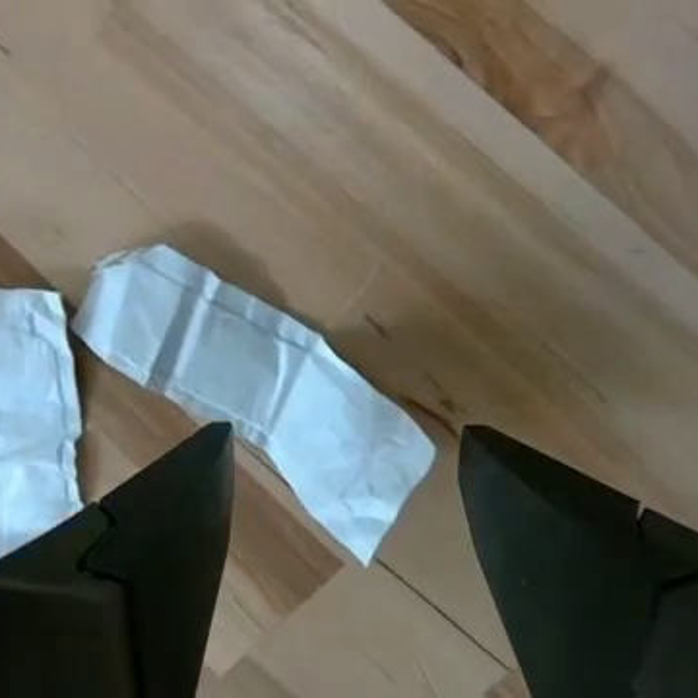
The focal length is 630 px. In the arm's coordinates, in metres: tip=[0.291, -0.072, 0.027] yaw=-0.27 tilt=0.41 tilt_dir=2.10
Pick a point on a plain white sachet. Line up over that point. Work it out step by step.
Plain white sachet: pixel (175, 326)
Spot straight below the gripper: (366, 447)
Gap right in the image ≈ -0.039 m
Gap up in the image ≈ 0.024 m
Image right, in the arm's axes = (cos(yaw), sin(yaw)) = (cos(-0.27), sin(-0.27)) = (0.964, -0.267)
Image up, in the arm's axes = (-sin(yaw), cos(yaw)) = (0.267, 0.964)
Move = gap right × image right + gap up × image up = -0.039 × (0.964, -0.267) + 0.024 × (0.267, 0.964) = (-0.031, 0.034) m
Goal = tip + move = (0.291, -0.072) + (-0.031, 0.034) = (0.260, -0.038) m
Length of the move = √((-0.031)² + 0.034²) = 0.046 m
Already lined up (within 0.02 m)? 0.046 ≥ 0.02, so no
